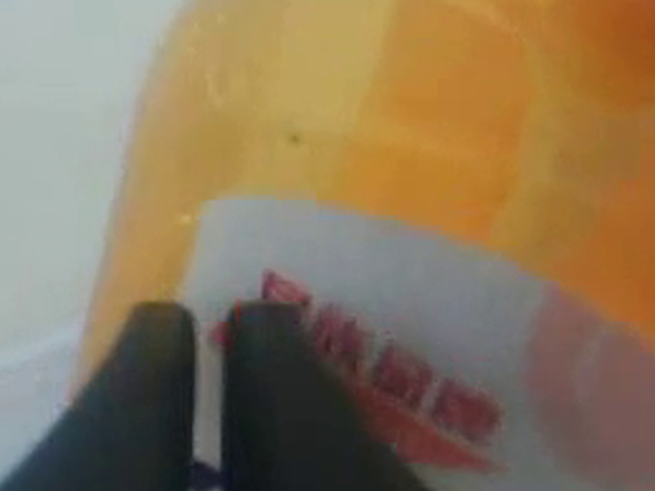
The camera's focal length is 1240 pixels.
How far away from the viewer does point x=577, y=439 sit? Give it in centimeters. 12.3
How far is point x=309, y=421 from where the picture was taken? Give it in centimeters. 10.2
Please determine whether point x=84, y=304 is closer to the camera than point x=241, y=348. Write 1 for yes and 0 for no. 0
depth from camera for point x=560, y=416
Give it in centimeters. 12.2
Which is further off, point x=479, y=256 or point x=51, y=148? point x=51, y=148
